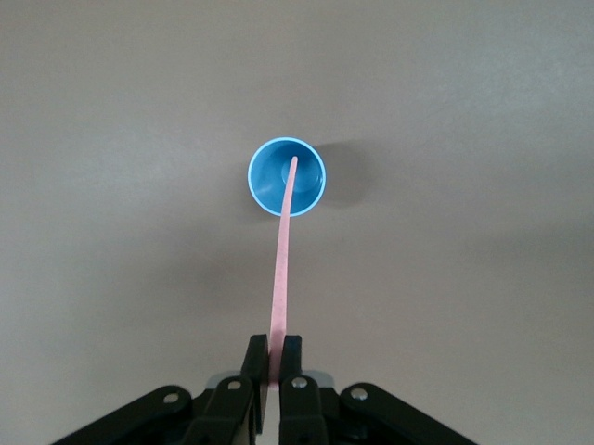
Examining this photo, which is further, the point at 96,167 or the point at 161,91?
the point at 96,167

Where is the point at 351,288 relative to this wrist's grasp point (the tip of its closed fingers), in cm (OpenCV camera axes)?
(8.2, 2.8, 32.4)

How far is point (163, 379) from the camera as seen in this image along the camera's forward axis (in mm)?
562

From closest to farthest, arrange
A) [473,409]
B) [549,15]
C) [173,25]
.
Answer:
[549,15] → [173,25] → [473,409]

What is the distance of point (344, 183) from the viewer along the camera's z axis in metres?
0.46

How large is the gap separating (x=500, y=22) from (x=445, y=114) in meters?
0.11

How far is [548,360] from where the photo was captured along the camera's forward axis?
46.3cm

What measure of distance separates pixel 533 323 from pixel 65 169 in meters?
0.68

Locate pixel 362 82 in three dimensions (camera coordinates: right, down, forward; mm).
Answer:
(77, -173, 436)

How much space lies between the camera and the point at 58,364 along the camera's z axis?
0.59 meters

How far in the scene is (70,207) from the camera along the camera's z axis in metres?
0.53

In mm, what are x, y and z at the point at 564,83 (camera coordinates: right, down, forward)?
(302, -159, 404)

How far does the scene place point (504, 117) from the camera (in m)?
0.42

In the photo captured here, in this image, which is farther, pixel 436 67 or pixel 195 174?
pixel 195 174

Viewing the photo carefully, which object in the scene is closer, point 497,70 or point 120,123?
point 497,70

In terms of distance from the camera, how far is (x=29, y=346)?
59.1cm

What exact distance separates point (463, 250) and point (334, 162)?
199 millimetres

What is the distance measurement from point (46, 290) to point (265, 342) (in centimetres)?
56.9

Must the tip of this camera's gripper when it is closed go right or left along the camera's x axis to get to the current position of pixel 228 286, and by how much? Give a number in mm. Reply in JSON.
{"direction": "left", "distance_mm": 90}

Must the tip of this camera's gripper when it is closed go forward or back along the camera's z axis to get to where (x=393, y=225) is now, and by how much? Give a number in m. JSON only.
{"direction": "forward", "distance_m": 0.300}

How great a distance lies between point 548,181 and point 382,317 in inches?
10.42

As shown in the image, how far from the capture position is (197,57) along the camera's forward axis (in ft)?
1.51

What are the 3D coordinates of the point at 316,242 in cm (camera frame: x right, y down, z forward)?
(2.4, 2.5, 48.2)

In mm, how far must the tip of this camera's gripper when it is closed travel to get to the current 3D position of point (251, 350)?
23

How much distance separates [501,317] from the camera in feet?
1.52

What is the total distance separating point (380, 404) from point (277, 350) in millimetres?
62

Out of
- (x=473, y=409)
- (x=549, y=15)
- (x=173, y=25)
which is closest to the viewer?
(x=549, y=15)
